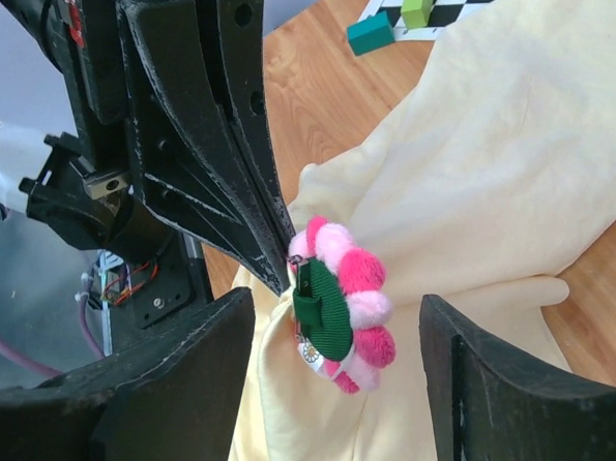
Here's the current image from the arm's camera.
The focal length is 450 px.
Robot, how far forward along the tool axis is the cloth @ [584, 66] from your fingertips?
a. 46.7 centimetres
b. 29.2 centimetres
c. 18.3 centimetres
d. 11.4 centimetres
b. 29.2 centimetres

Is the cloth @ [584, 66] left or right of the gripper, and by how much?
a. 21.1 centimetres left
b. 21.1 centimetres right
b. 21.1 centimetres right

